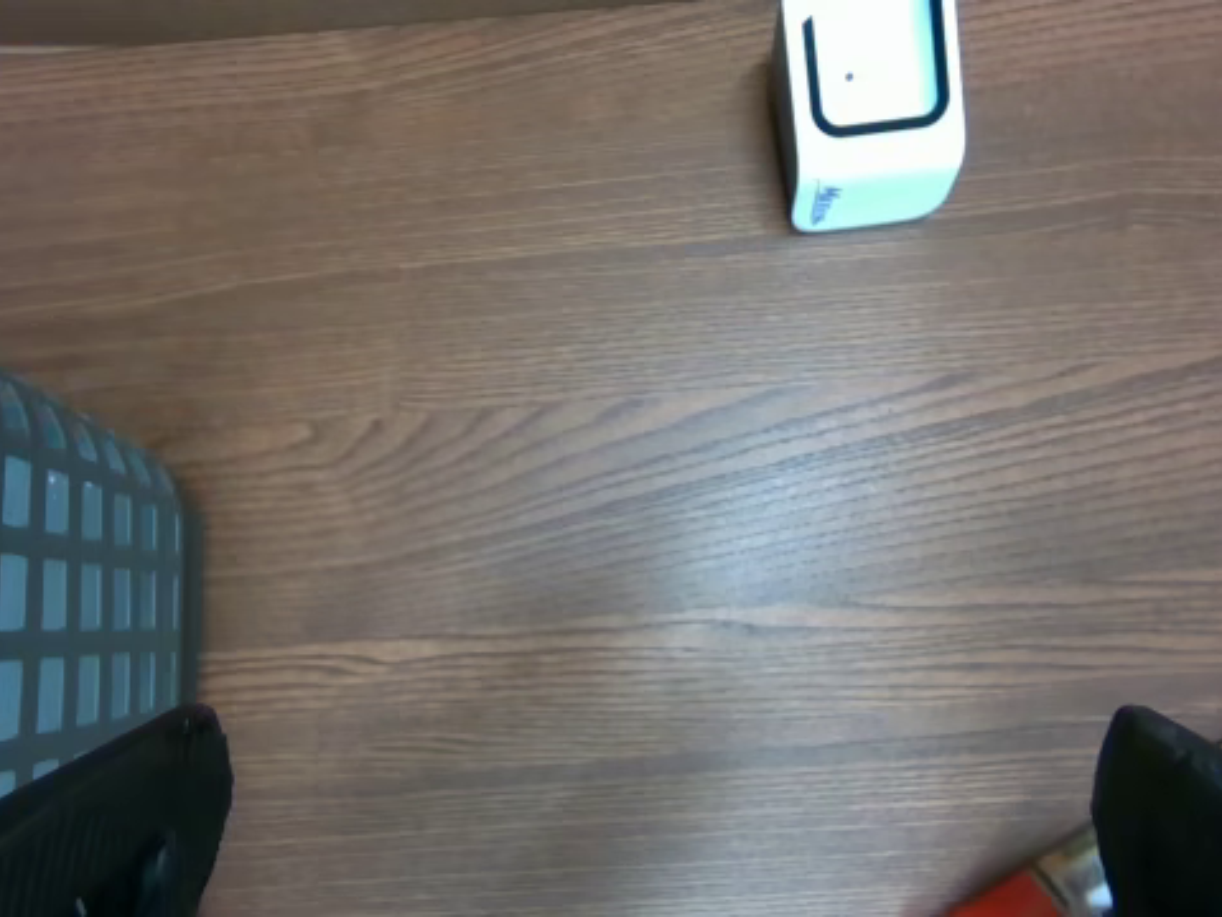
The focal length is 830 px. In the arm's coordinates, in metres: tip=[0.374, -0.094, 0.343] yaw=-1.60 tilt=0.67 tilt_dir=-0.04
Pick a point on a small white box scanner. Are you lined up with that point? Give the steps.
Small white box scanner: at (866, 52)
Where the gripper would land if lowered straight down: (640, 668)
Error right in the picture ≈ 0.114 m
Error up in the picture ≈ 0.311 m
Picture right, in the arm's axes = (cos(yaw), sin(yaw)) = (cos(-1.60), sin(-1.60)) = (-0.029, -1.000)
Picture up, in the arm's axes = (-sin(yaw), cos(yaw)) = (1.000, -0.029)
Move = error right × picture right + error up × picture up = 0.114 × (-0.029, -1.000) + 0.311 × (1.000, -0.029) = (0.308, -0.123) m
Target = tip + move = (0.374, -0.094) + (0.308, -0.123) = (0.682, -0.217) m
Length of the move = √(0.308² + (-0.123)²) = 0.332 m
Lined up (within 0.02 m)? 0.332 ≥ 0.02, so no
